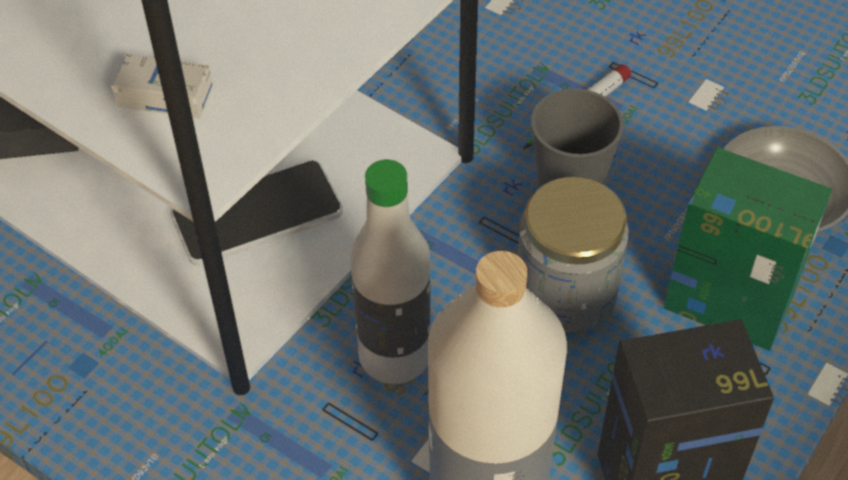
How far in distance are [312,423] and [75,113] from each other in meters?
0.307

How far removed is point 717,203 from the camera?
1.048m

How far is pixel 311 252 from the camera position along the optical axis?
119.6 centimetres

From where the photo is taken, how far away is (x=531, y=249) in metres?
1.089

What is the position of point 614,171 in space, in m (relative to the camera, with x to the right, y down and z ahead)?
(0.175, -0.063, 1.257)

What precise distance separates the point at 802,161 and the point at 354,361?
452 millimetres

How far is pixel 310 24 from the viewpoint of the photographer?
3.488 feet

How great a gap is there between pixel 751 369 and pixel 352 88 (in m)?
0.354

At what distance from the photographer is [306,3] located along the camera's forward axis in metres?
1.077

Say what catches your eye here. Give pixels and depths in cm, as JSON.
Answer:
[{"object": "bottle", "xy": [494, 379], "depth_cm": 83.7}, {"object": "box", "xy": [744, 245], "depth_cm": 105.5}]

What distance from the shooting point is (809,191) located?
1055 mm

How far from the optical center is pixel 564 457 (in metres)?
1.081

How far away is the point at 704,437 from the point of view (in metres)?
0.948

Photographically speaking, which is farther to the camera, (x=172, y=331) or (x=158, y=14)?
(x=172, y=331)

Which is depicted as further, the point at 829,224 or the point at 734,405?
the point at 829,224

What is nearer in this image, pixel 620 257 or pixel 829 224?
pixel 620 257

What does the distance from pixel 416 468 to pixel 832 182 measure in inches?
18.30

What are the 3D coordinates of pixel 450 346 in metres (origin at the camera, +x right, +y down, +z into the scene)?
(0.016, 0.066, 0.846)
